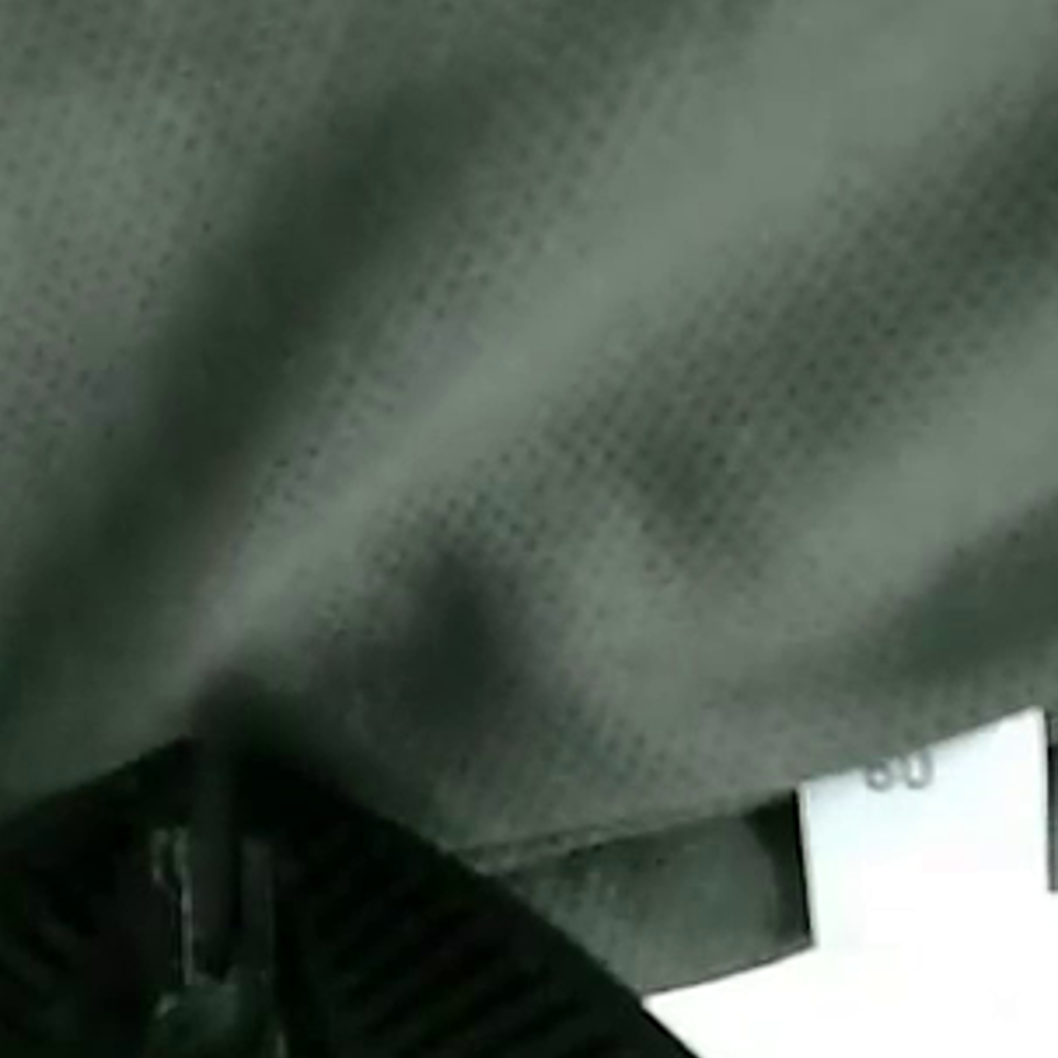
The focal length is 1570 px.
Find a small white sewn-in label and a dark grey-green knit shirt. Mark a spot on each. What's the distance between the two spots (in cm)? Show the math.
Small white sewn-in label: pixel (920, 811), depth ≈ 12.6 cm
Dark grey-green knit shirt: pixel (413, 225), depth ≈ 10.7 cm
Offset in the image plane ≈ 6.0 cm
Depth offset = 12.6 - 10.7 = 1.9 cm
Straight-line distance = sqrt(offset in the image plane^2 + depth offset^2) = sqrt(6.0^2 + 1.9^2) = 6.3 cm
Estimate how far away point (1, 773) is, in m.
0.12
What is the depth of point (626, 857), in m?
0.13
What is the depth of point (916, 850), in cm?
12.8
